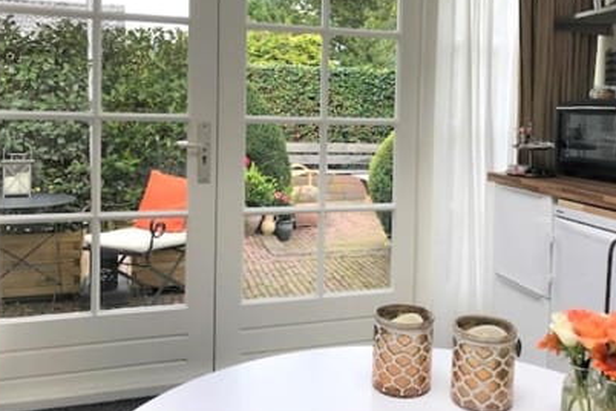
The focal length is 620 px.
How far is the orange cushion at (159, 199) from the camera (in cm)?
267.6
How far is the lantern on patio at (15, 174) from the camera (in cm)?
248.2
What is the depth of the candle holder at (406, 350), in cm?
109.3
